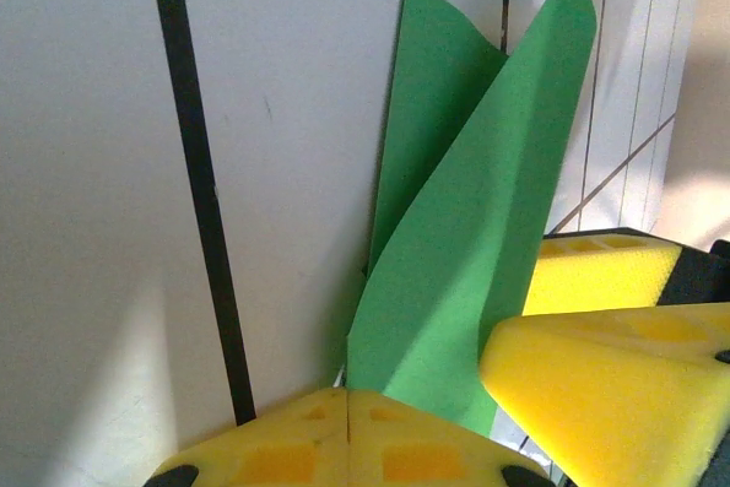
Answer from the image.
offset fingertips→the green paper @ [450, 276], gripper frame, all three axes
A. right by 2.3 centimeters / up by 1.9 centimeters / forward by 1.9 centimeters
B. left by 2.3 centimeters / up by 1.9 centimeters / forward by 1.9 centimeters

A

